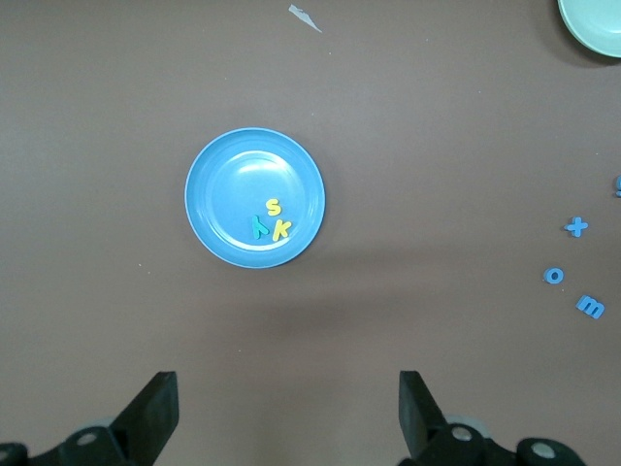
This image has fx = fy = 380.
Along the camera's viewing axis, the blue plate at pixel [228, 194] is 54.4 cm out.
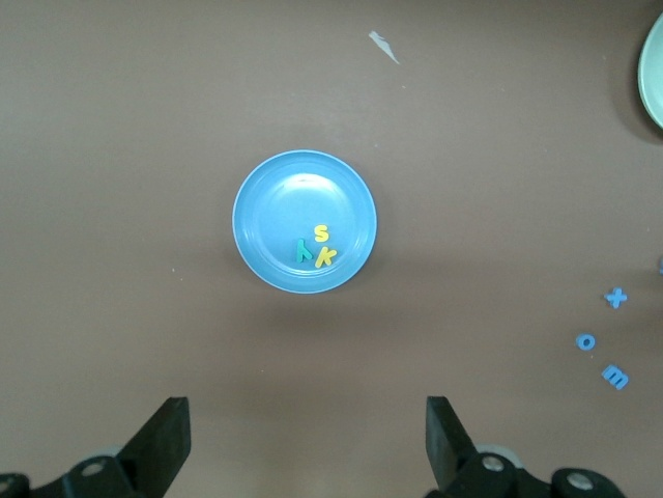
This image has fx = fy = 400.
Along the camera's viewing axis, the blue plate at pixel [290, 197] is 56.2 cm out.
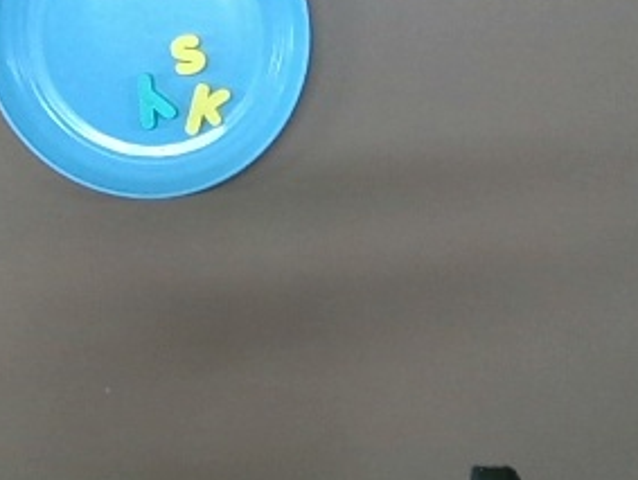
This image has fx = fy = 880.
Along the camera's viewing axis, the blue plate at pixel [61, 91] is 52.7 cm out.
